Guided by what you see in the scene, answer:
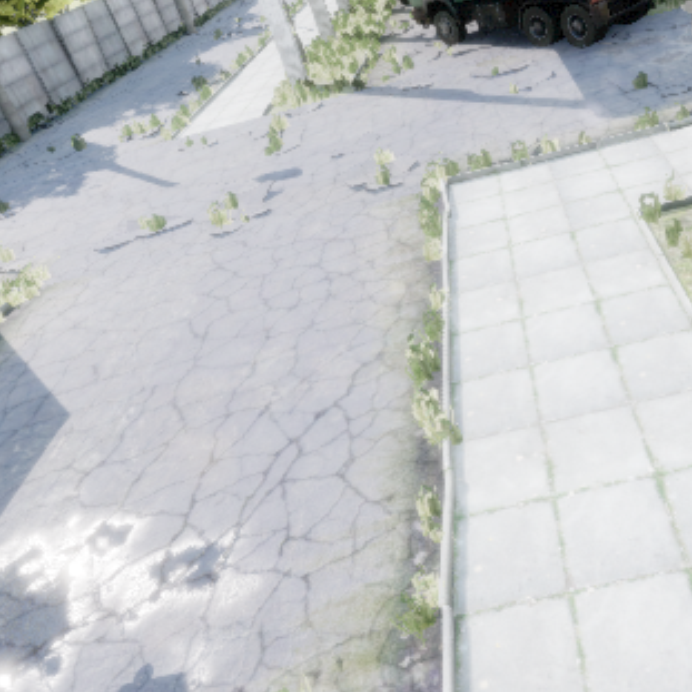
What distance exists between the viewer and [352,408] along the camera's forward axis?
30.1ft

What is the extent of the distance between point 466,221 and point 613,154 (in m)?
3.17

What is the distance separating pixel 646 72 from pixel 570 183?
5.72 m

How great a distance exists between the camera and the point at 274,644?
7009 millimetres

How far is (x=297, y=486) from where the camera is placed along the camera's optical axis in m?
8.47

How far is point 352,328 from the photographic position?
10642 millimetres

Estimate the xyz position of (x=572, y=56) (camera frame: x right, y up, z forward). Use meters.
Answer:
(6.19, 7.95, 17.85)

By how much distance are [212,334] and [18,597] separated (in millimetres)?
4367

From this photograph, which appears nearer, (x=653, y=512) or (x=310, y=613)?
(x=653, y=512)

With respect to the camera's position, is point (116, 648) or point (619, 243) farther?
point (619, 243)

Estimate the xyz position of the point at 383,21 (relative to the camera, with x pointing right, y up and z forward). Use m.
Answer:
(1.59, 14.39, 29.77)

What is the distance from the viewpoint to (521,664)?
19.4 feet

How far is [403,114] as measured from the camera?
1820cm

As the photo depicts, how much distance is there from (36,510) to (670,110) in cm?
1238

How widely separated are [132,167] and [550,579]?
19.0 m

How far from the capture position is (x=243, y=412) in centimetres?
995

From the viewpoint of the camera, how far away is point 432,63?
71.3 ft

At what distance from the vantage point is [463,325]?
31.8 ft

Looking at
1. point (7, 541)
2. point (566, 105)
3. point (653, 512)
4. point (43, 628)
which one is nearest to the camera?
point (653, 512)

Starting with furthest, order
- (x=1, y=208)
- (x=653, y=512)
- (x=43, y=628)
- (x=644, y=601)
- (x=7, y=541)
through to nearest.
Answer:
(x=1, y=208) → (x=7, y=541) → (x=43, y=628) → (x=653, y=512) → (x=644, y=601)

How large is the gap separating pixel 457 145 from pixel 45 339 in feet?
28.6

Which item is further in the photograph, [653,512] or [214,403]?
[214,403]

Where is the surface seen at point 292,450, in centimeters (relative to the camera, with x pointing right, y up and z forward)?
(-54, -114, 898)
